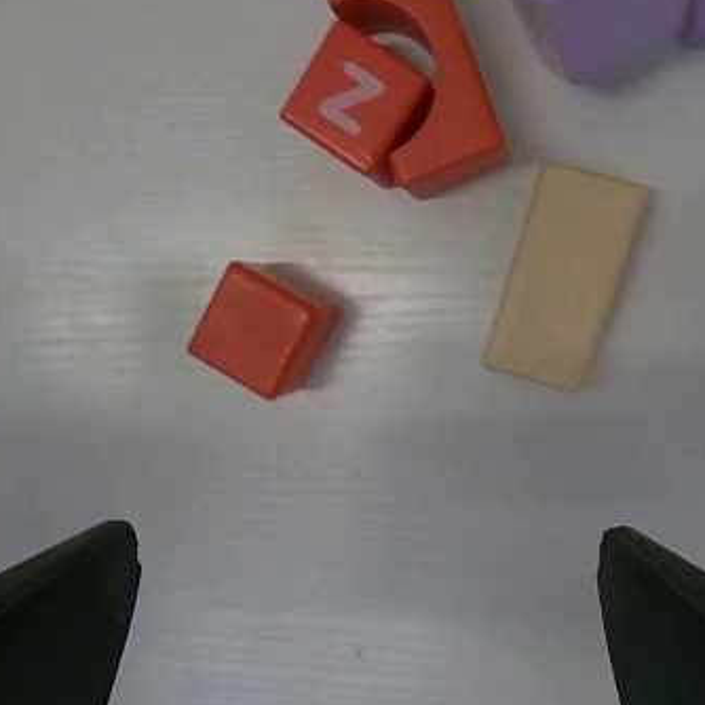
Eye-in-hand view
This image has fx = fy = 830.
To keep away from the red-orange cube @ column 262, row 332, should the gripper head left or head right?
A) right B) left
A
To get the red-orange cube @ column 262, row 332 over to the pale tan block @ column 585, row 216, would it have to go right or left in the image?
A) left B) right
B
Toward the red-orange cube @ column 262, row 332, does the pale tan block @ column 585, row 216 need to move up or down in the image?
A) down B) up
A
